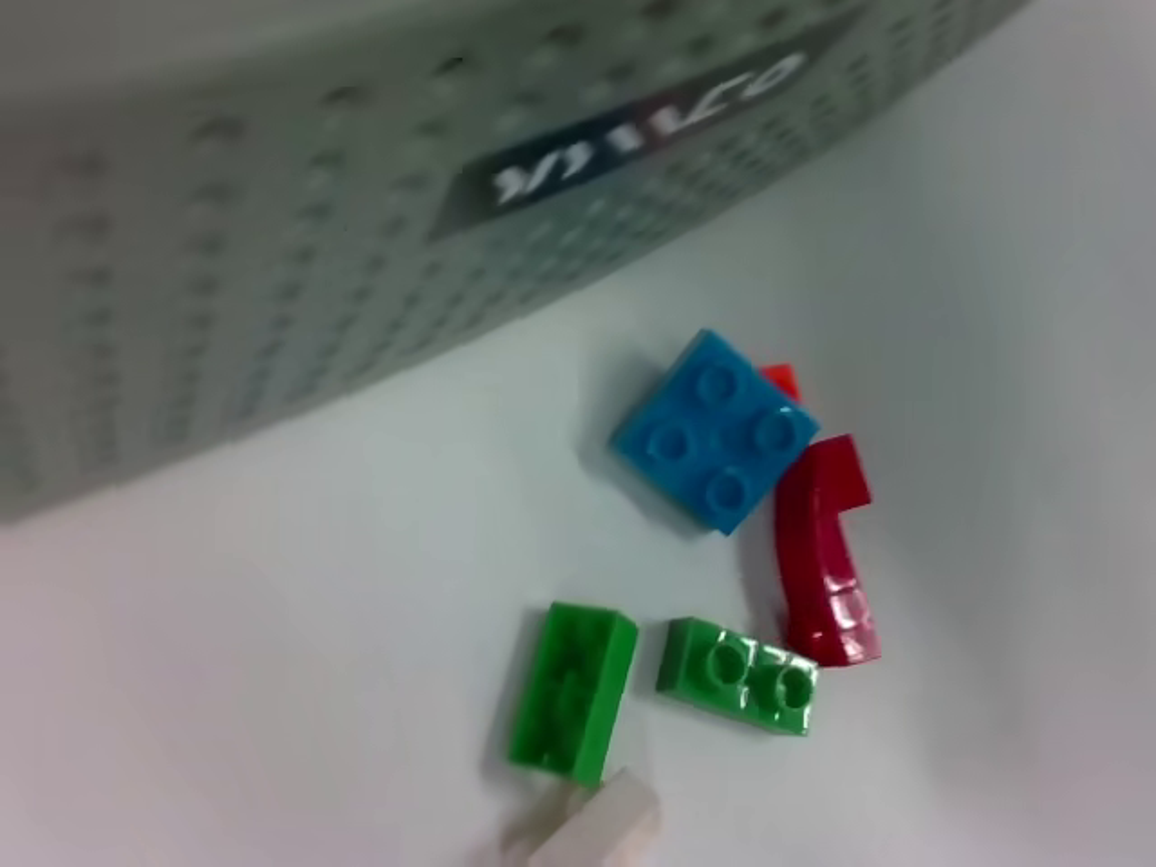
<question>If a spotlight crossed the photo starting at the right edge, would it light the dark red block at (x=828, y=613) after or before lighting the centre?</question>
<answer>before</answer>
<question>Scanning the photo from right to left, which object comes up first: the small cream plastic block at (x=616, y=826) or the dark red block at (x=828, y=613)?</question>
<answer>the dark red block</answer>
